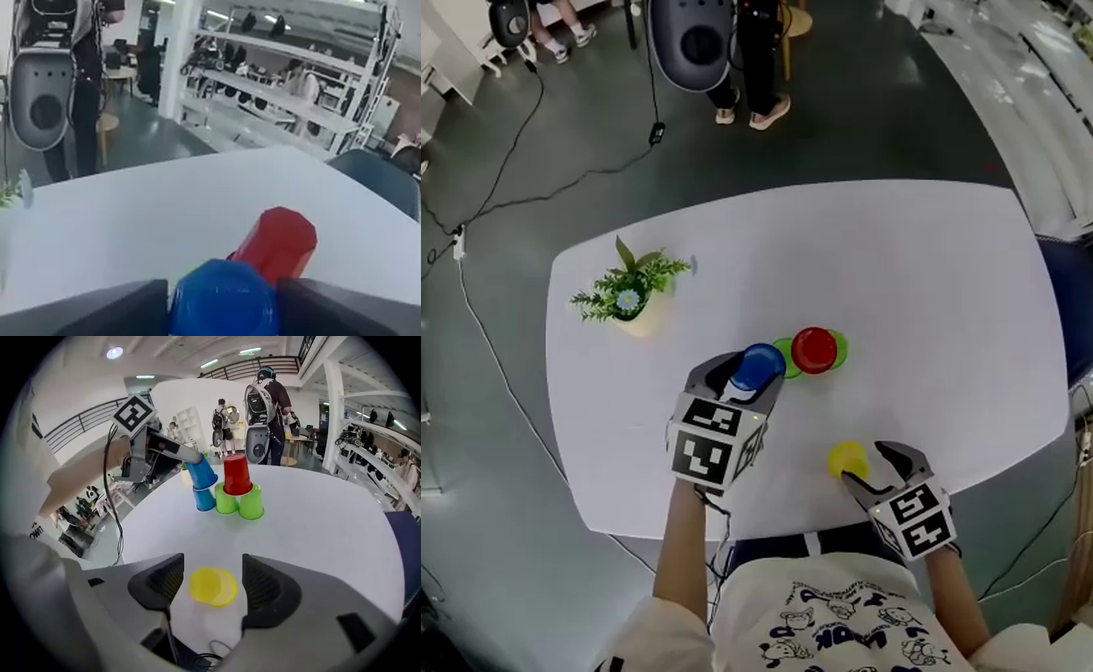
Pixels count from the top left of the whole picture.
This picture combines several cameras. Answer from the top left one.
Along the optical axis, the surface at (209,59) is offset behind the blue cup at (223,313) by 92in.
Along the optical axis, the surface at (144,70) is offset behind the surface at (98,78) by 102in.
Along the optical axis, the surface at (192,189) is offset behind the surface at (221,303) by 14in.
Along the optical axis, the surface at (29,38) is offset behind the surface at (109,246) by 18in.
A string stretched from the blue cup at (223,313) to the surface at (98,78) would measure 49in.
The estimated distance from the surface at (192,189) to the surface at (144,70) is 150in.
